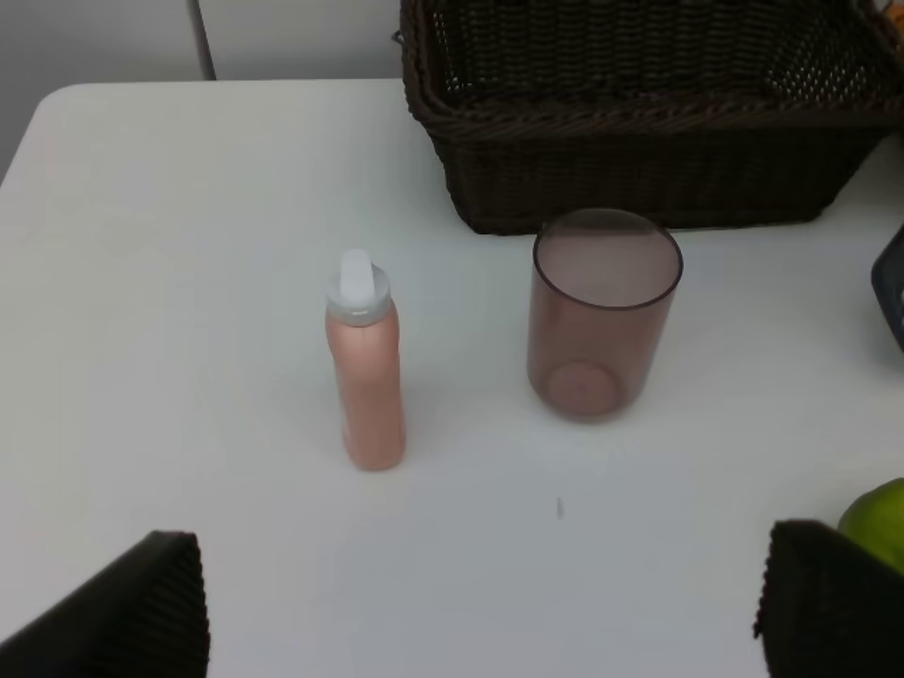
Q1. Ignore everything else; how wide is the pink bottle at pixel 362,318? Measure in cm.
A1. Approximately 2.9 cm.

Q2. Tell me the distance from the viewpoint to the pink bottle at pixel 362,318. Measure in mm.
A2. 371 mm or so.

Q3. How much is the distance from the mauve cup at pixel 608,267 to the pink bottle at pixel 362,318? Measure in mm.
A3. Roughly 139 mm.

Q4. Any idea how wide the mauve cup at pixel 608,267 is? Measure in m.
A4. Roughly 0.062 m.

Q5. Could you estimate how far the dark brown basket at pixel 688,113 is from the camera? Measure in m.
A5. 0.465 m.

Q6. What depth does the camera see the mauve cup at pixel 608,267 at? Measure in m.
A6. Depth: 0.439 m.

